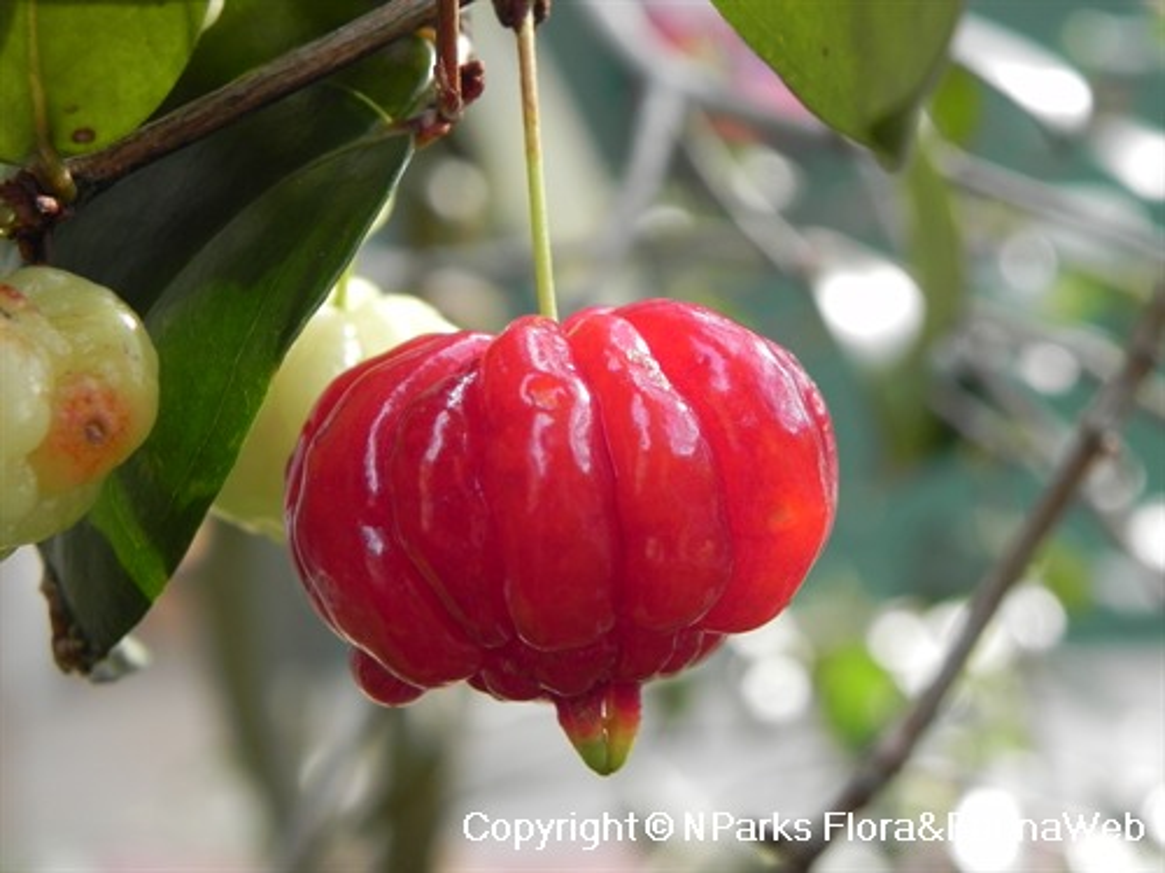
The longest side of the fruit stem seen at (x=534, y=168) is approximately 17 millimetres.
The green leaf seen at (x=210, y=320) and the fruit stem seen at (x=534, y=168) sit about 20 millimetres from each other.
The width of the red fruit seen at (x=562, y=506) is 28 millimetres.
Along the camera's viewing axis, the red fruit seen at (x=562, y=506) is 144 millimetres out.
